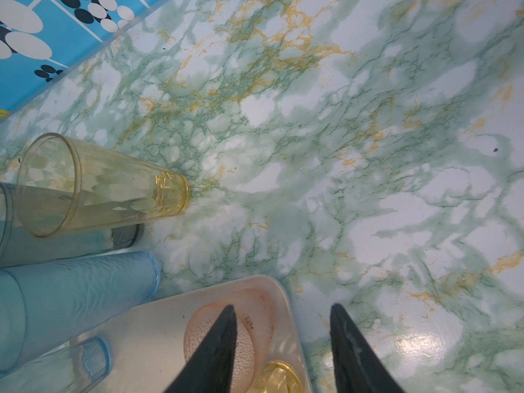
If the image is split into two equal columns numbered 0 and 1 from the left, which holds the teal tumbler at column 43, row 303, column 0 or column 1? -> Column 0
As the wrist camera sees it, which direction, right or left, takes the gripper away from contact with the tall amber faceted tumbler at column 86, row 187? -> Right
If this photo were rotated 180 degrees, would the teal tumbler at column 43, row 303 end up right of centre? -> Yes
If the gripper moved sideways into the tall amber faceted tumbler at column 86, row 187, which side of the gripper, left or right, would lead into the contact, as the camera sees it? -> Left
